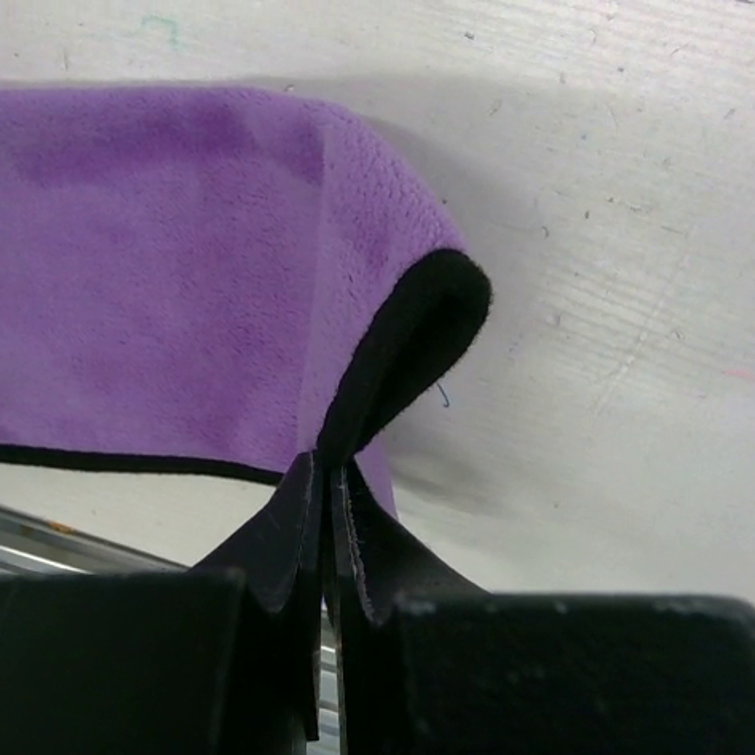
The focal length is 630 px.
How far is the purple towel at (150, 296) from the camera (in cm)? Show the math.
Physical size ≈ 15.2 cm
Opposite edges: (150, 88), (150, 470)
Apparent size = 470 − 88 = 382 px
Distance = focal length × physical size / apparent size = 630 × 15.2 / 382 = 25.1 cm
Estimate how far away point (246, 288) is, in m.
0.23
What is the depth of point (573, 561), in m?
0.27
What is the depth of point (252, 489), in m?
0.28
